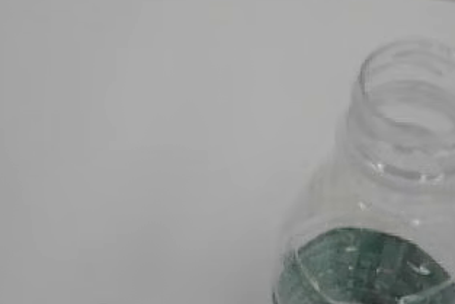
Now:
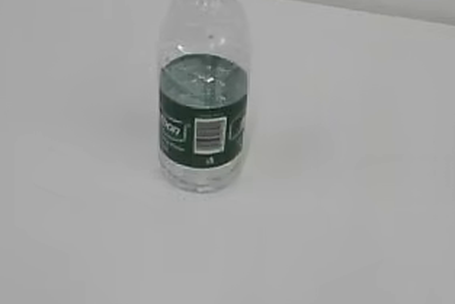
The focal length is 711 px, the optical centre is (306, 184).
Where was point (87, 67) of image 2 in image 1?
[148, 174]
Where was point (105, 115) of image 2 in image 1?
[173, 283]
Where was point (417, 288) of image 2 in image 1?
out of view
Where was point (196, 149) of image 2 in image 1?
out of view
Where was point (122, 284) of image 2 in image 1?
out of view
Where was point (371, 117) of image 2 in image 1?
out of view
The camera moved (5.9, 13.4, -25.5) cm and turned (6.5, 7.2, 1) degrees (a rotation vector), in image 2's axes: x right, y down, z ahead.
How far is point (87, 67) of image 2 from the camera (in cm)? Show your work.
Match in image 1: (148, 174)
Lens distortion: small
With the camera's turn undone = (148, 174) rotated by (-6.5, -7.2, -1) degrees = (50, 260)
Disparity in y = 260 - 67 = 193 px
Pixels from centre = 260 - 184 = 76 px
Depth = (focal length × move down - pixels from centre × move ahead) / disparity = (711 × 13.4 - 76 × (-25.5)) / 193 = (9527.4 - (-1938)) / 193 = 11465.4 / 193 = 59.4 cm
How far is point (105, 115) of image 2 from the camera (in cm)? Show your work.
Match in image 1: (173, 283)
Lens distortion: small
With the camera's turn undone = (173, 283) rotated by (-6.5, -7.2, -1) degrees = (76, 375)
Disparity in y = 375 - 115 = 260 px
Pixels from centre = 375 - 184 = 191 px
Depth = (focal length × move down - pixels from centre × move ahead) / disparity = (711 × 13.4 - 191 × (-25.5)) / 260 = (9527.4 - (-4870.5)) / 260 = 14397.9 / 260 = 55.4 cm
